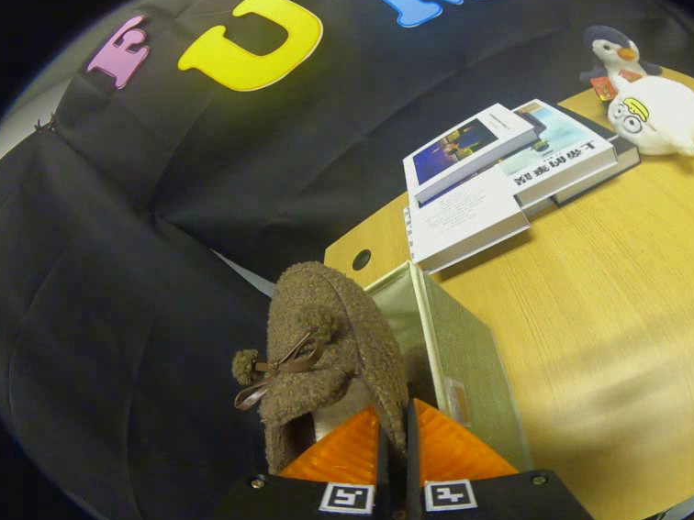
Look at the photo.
Tell me how far into the scene the brown fuzzy shoe at (x=320, y=348) sits, measured from the camera. [metres]
About 0.138 meters.
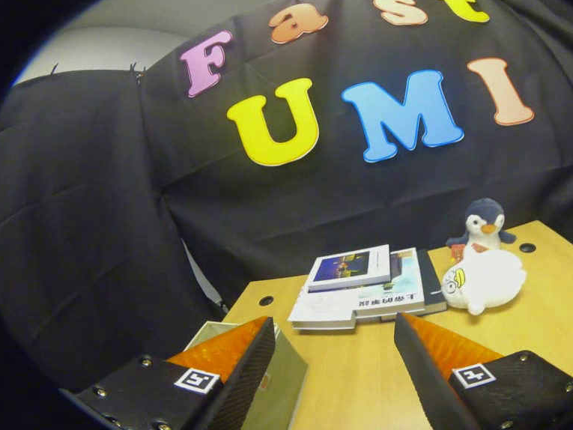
Tell me how far into the scene the penguin plush at (x=484, y=223) sits, measured from the camera. [metres]
About 0.429 meters.
